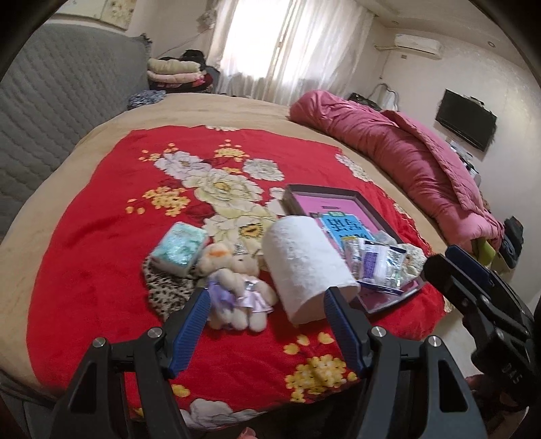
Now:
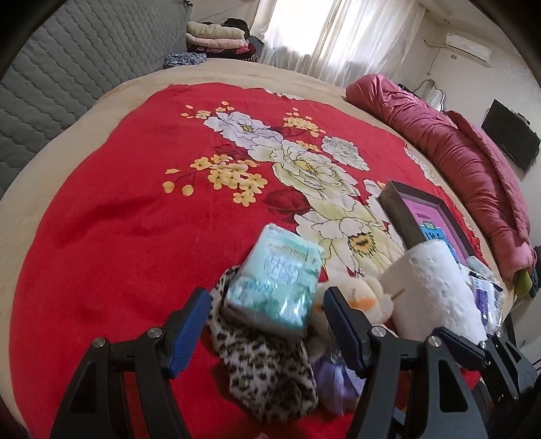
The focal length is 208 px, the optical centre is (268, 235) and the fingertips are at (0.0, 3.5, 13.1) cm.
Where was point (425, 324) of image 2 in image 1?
[281, 271]
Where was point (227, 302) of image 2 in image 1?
[150, 256]
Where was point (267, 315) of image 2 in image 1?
[166, 259]
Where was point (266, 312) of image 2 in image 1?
[165, 258]
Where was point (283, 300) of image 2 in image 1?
[173, 252]
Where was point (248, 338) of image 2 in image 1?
[162, 276]
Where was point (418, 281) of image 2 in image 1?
[273, 244]
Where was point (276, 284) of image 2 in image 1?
[171, 246]
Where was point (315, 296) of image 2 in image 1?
[195, 253]
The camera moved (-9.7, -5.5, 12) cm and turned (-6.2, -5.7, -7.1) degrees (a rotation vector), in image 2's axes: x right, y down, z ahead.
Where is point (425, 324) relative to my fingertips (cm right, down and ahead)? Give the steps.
In image 1: (281, 271)
Lens distortion: too large to triangulate
Depth by eye ≈ 12.7 cm
Right of the camera ≈ 13.4 cm
Down from the camera ≈ 7.6 cm
Offset = (right, down, depth) - fingertips = (13.4, 7.6, 12.7) - (0.0, 3.5, 13.1) = (13.4, 4.1, -0.4) cm
Is that point where the fingertips would close? no
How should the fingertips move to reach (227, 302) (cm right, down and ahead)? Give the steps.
In image 1: (150, 256)
Lens distortion: noticeable, but triangulation still works here
Corrected for the turn = (150, 256) rotated by (6.2, 5.7, 7.1) degrees = (176, 220)
Parallax in y = 220 - 302 = -82 px
Pixels from centre = 220 - 235 = -15 px
Depth = (focal length · move down - pixels from centre · move ahead) / parallax = (208 · (-5.5) - (-15) · 12) / (-82) = (-1144 - (-180)) / (-82) = -964 / (-82) = 11.8 cm
Right of the camera ≈ -2.4 cm
Down from the camera ≈ 3.9 cm
Offset = (right, down, depth) - fingertips = (-2.4, 3.9, 11.8) - (0.0, 3.5, 13.1) = (-2.4, 0.4, -1.3) cm
Is that point where the fingertips would close? maybe
